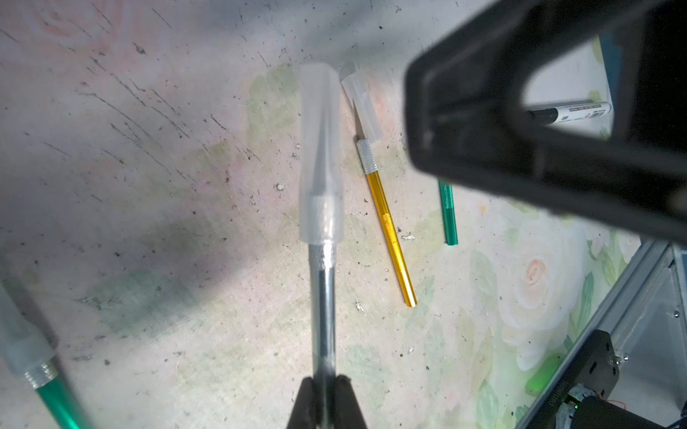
Q1. Is it the case that the surface at (x=392, y=243) is closer to the camera than the table at (x=114, y=219)? Write 1 for yes and 0 for no.
A1. 0

Q2. Of the surface at (x=629, y=397) and the surface at (x=130, y=308), which lies nearer to the camera?
A2. the surface at (x=130, y=308)

Q3. What depth would a depth sensor at the camera report for the surface at (x=137, y=258)? No need to be exact.
A3. 12 centimetres

Q4. The surface at (x=367, y=200) is how far from the camera? No need to be exact.
A4. 18 centimetres

Q5. What's the distance to the surface at (x=150, y=200) from the camera position? No need to be exact.
A5. 12 centimetres

Q6. Estimate the distance between the camera and the surface at (x=13, y=410). No need to be exact.
A6. 10 centimetres

